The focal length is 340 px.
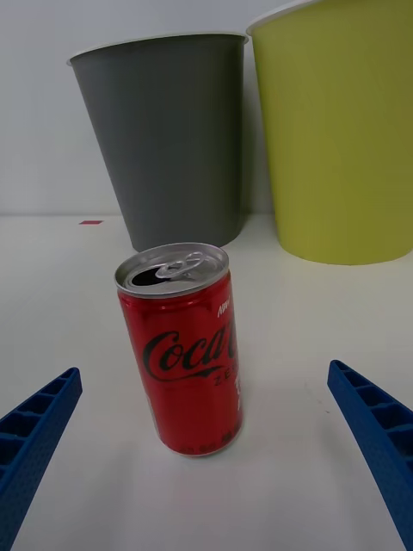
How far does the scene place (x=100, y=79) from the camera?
32.9 centimetres

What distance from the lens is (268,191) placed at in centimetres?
52.5

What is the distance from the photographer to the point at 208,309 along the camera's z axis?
13.8cm

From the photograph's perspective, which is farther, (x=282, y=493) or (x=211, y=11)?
(x=211, y=11)

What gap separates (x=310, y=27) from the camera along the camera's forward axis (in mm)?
256

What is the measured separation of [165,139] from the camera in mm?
352

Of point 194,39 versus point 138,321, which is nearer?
point 138,321

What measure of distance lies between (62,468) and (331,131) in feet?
1.037

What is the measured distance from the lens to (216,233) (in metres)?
0.424

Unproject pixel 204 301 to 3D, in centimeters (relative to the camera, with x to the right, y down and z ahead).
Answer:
(0.1, 1.0, 13.6)

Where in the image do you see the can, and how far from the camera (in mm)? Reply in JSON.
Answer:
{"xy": [184, 353], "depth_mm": 143}

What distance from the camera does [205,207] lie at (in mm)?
400

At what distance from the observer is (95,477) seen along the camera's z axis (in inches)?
6.90

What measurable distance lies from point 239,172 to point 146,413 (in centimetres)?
32.0

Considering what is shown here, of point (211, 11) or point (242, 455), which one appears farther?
point (211, 11)

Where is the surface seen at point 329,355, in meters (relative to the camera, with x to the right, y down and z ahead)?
(0.089, 0.054, 0.236)

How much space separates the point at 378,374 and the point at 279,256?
7.66 inches

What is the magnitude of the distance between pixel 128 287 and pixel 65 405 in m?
0.051
